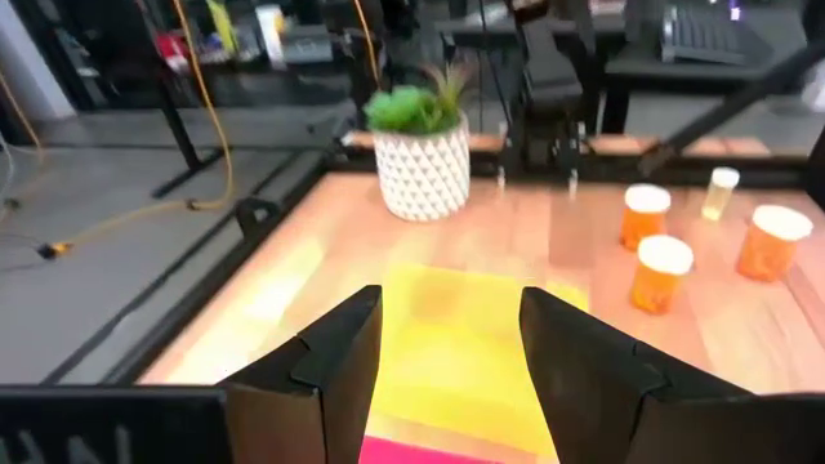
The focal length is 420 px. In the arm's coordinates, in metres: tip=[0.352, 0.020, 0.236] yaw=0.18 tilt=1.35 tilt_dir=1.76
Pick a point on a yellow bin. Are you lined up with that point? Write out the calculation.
Yellow bin: pixel (450, 321)
Spot straight below the gripper: below the picture
Offset right in the picture: about 0.009 m
Offset up in the picture: about 0.227 m
Picture right, in the arm's axes = (cos(yaw), sin(yaw)) = (cos(0.18), sin(0.18)) = (0.984, 0.179)
Picture up, in the arm's axes = (-sin(yaw), cos(yaw)) = (-0.179, 0.984)
Move = offset right * picture right + offset up * picture up = 0.009 * (0.984, 0.179) + 0.227 * (-0.179, 0.984) = (-0.032, 0.225) m
Target = tip + move = (0.352, 0.020) + (-0.032, 0.225) = (0.320, 0.245) m
Distance to move = sqrt((-0.032)^2 + 0.225^2) = 0.227 m
Lined up (within 0.02 m)? 0.227 >= 0.02, so no
